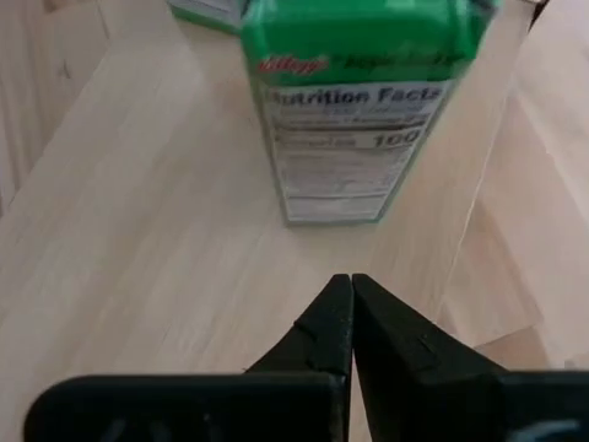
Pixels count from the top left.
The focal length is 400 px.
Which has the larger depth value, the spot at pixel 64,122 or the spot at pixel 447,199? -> the spot at pixel 64,122
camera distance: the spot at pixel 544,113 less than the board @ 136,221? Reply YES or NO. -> NO
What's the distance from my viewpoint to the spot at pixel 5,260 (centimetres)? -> 18.4 cm
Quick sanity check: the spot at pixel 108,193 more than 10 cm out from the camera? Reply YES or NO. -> YES
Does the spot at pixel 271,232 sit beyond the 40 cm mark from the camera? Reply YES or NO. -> NO
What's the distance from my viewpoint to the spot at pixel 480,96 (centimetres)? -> 18.6 cm
